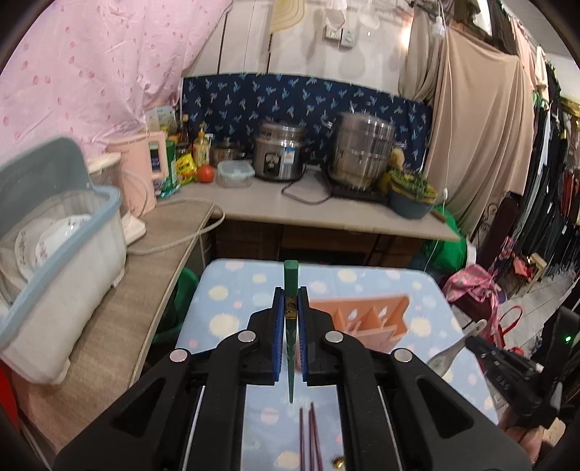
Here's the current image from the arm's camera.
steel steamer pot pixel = (363, 152)
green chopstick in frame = true
